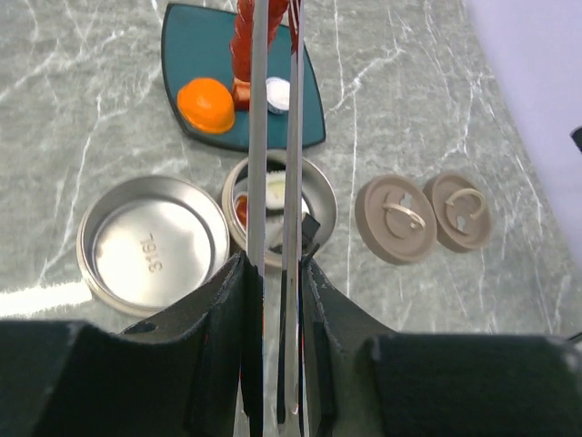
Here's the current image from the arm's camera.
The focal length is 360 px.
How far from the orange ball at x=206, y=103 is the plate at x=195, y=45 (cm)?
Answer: About 9.4cm
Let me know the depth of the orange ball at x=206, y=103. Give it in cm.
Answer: About 35.0cm
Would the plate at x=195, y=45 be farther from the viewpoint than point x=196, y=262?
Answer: Yes
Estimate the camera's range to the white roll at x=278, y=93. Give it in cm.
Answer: About 39.9cm
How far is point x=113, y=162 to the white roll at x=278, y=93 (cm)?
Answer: About 18.9cm
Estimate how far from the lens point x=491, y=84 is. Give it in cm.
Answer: About 68.9cm
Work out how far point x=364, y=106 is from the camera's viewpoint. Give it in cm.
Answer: About 50.7cm
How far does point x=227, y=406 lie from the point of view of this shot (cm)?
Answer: About 9.8cm
